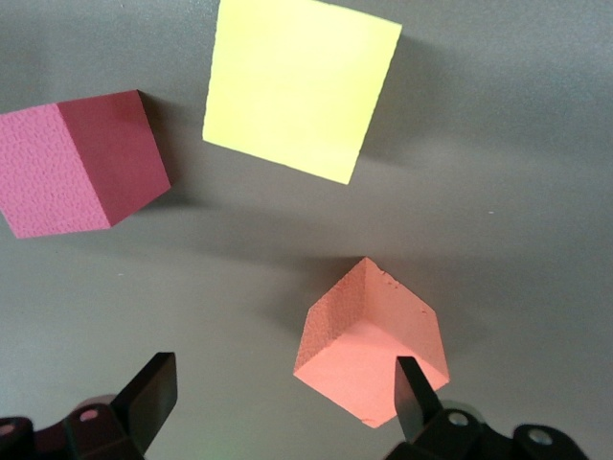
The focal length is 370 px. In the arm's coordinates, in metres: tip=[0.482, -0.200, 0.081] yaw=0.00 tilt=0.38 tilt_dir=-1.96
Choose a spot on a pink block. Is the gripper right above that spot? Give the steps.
Pink block: pixel (81, 167)
Where the gripper would land: (313, 271)
Error right in the image ≈ -0.096 m
Error up in the image ≈ 0.084 m
Image right, in the arm's axes = (cos(yaw), sin(yaw)) = (cos(0.00), sin(0.00)) = (1.000, 0.000)
Image up, in the arm's axes = (-sin(yaw), cos(yaw)) = (0.000, 1.000)
Move = error right · image right + error up · image up = -0.096 · (1.000, 0.000) + 0.084 · (0.000, 1.000) = (-0.096, 0.084) m
Goal = tip + move = (0.482, -0.200) + (-0.096, 0.084) = (0.386, -0.116) m
Distance to move = √((-0.096)² + 0.084²) = 0.128 m
Lined up (within 0.02 m)? 0.128 ≥ 0.02, so no
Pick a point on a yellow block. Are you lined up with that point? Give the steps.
Yellow block: pixel (301, 66)
Where the gripper would land: (313, 271)
Error right in the image ≈ 0.007 m (measured in the arm's xy plane; from this camera angle, the point appears left of the landing spot)
Error up in the image ≈ 0.124 m
Image right, in the arm's axes = (cos(yaw), sin(yaw)) = (cos(0.00), sin(0.00)) = (1.000, 0.000)
Image up, in the arm's axes = (-sin(yaw), cos(yaw)) = (0.000, 1.000)
Move = error right · image right + error up · image up = 0.007 · (1.000, 0.000) + 0.124 · (0.000, 1.000) = (0.007, 0.124) m
Goal = tip + move = (0.482, -0.200) + (0.007, 0.124) = (0.489, -0.076) m
Distance to move = √(0.007² + 0.124²) = 0.124 m
Lined up (within 0.02 m)? 0.124 ≥ 0.02, so no
